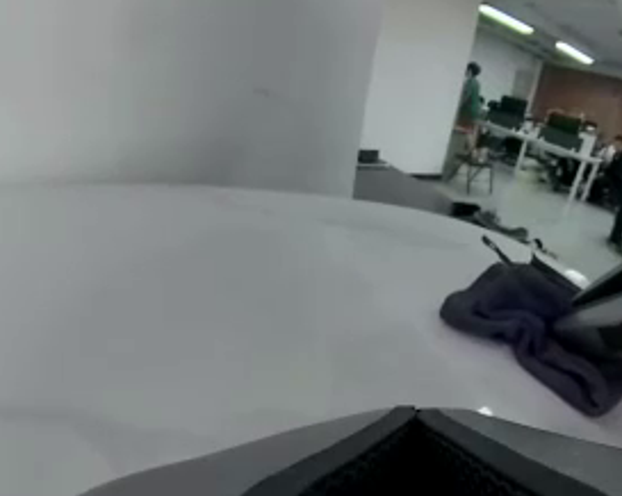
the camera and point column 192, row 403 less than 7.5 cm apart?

no

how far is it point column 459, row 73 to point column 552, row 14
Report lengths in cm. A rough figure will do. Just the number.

172

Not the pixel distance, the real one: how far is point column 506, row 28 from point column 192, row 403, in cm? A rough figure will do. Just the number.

505

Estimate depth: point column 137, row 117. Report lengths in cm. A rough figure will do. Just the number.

43

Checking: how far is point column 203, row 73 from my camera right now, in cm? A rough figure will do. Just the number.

43

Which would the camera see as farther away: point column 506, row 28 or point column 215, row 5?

point column 506, row 28

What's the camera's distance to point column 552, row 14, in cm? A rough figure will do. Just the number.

317

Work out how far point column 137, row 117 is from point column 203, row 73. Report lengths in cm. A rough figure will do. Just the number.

10

